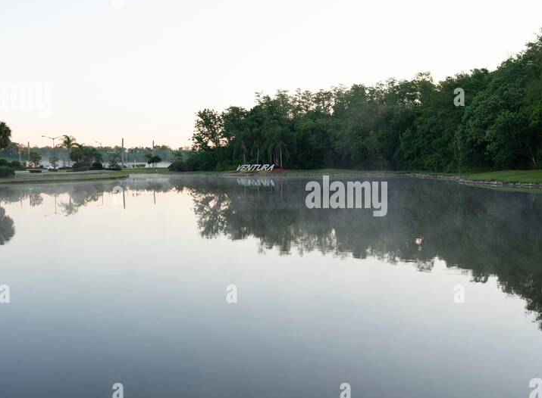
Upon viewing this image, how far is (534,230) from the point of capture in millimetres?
22202

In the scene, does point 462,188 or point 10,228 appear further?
point 462,188

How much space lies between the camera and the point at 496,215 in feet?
93.3

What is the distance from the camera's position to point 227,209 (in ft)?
118

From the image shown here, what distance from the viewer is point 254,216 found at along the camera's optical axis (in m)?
31.0

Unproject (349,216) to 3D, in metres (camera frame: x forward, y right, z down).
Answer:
(30.45, 4.01, 0.92)

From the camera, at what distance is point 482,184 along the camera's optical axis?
62750 millimetres

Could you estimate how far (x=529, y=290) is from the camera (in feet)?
40.2

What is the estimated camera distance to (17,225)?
92.7 ft

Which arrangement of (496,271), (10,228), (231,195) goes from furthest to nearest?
1. (231,195)
2. (10,228)
3. (496,271)

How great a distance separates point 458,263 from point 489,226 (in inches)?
354

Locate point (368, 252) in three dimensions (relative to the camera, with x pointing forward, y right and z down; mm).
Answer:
(18110, 2999, 1638)

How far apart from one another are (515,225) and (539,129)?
172ft

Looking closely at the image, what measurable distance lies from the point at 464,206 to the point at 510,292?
23.1 meters

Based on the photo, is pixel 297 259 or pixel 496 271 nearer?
pixel 496 271

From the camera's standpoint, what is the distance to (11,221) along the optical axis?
30.1m

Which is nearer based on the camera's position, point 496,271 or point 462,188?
point 496,271

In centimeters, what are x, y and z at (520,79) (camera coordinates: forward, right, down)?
(7665, 3277, -1573)

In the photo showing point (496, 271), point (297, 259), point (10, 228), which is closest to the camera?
point (496, 271)

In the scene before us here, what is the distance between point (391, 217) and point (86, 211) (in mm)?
17910

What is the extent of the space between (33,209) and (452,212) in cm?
2401

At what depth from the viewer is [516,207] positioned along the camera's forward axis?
107ft

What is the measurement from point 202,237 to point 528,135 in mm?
60378
